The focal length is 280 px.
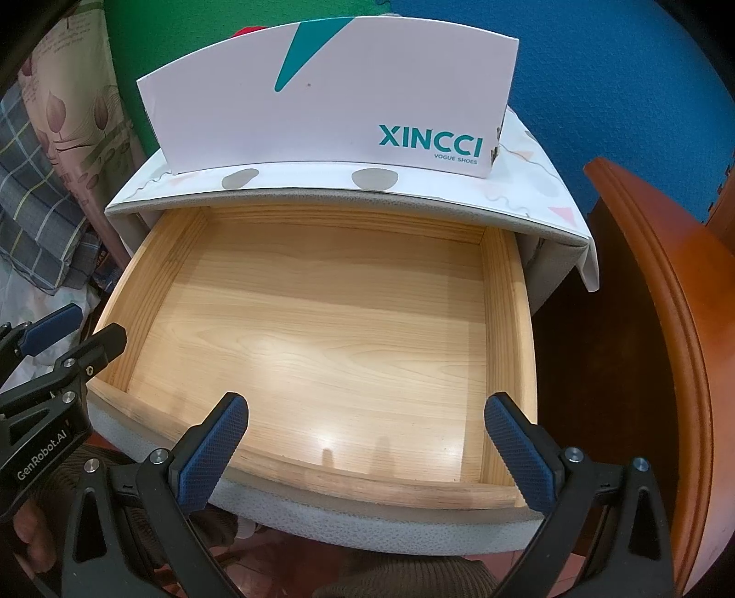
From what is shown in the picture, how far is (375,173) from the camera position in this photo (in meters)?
0.181

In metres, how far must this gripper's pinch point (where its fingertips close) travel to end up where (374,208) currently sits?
0.115

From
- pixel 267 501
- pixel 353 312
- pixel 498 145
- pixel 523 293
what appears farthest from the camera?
pixel 353 312

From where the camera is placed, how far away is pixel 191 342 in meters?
0.270

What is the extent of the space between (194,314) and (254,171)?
7.34 inches

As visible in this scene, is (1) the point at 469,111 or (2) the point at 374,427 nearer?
(1) the point at 469,111

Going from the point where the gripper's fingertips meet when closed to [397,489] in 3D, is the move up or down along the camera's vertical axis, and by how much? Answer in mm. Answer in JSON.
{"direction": "down", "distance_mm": 68}

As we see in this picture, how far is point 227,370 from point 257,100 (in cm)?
24.3

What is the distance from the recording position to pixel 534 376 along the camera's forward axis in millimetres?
177

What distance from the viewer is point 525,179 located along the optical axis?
7.43 inches

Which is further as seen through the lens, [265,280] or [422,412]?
[265,280]

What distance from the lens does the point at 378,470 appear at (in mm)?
211

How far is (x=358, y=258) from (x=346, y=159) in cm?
14.4

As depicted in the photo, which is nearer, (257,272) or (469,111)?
(469,111)

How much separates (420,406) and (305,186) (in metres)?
0.200

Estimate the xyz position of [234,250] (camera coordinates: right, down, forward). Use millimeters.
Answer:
(-170, -80, 335)

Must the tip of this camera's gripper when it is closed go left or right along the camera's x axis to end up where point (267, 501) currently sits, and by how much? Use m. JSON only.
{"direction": "left", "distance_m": 0.048}

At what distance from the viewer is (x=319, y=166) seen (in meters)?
0.188

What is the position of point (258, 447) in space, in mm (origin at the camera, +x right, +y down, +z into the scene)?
(-96, 120, 220)

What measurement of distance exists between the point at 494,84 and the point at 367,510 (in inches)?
9.77

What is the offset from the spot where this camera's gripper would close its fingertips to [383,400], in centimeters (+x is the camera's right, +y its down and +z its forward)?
(1.4, 4.2, 11.3)

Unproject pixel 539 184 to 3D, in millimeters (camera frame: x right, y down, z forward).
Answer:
(144, -106, 187)

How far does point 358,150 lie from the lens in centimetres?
18.0

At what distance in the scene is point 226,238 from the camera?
1.133 ft

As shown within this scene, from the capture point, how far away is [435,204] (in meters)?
0.170

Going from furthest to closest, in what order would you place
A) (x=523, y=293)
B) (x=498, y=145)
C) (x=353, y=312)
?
(x=353, y=312)
(x=523, y=293)
(x=498, y=145)

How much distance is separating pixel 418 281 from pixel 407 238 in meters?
0.064
